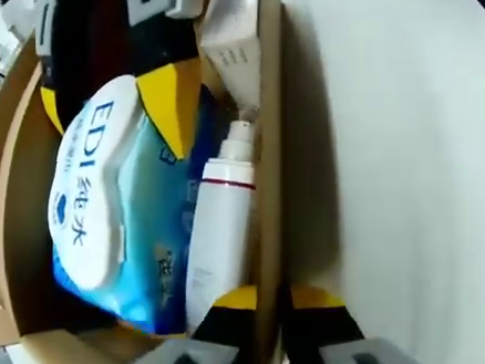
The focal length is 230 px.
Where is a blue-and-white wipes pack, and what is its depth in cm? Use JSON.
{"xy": [122, 195], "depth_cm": 9.0}
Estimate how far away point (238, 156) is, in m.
0.116
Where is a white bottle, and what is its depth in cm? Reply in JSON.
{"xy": [218, 239], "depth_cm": 10.7}
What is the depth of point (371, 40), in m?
0.156
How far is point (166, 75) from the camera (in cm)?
8.2
